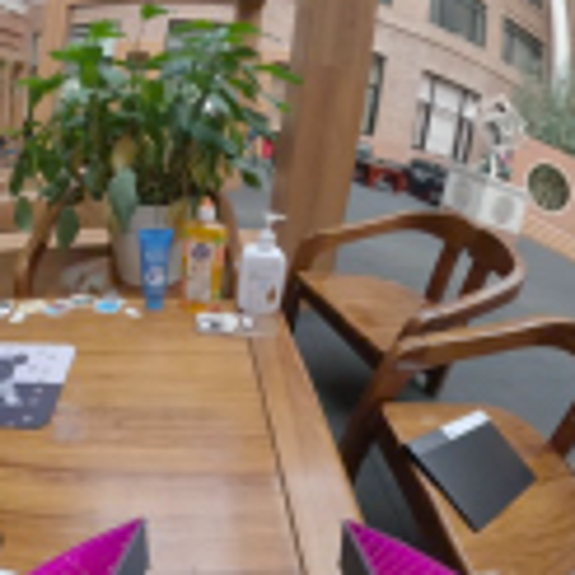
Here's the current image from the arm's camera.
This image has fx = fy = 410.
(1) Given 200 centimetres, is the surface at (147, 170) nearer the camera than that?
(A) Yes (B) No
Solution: (A)
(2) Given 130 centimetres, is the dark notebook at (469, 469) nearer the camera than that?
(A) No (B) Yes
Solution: (B)
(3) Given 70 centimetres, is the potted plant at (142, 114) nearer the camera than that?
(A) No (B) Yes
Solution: (A)
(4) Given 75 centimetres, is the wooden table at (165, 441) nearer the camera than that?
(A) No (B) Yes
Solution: (B)
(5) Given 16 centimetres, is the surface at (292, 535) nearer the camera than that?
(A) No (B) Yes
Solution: (A)
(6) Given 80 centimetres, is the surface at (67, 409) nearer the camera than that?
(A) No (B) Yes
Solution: (B)
